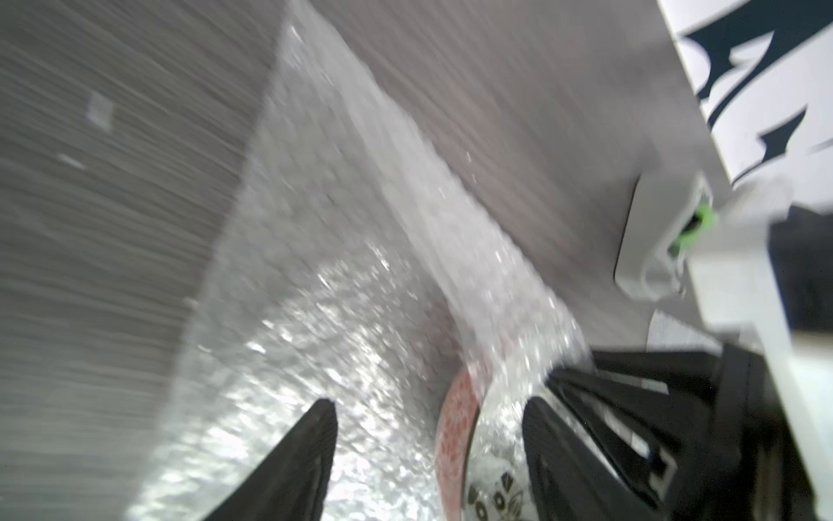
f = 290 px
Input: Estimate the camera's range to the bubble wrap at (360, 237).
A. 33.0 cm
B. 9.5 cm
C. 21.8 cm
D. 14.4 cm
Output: D
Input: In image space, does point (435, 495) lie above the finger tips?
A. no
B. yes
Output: A
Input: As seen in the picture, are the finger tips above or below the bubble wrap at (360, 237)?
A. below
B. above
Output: A
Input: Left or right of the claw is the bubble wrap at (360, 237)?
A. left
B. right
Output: A
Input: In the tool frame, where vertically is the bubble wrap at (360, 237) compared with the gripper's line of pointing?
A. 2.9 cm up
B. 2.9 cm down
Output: A
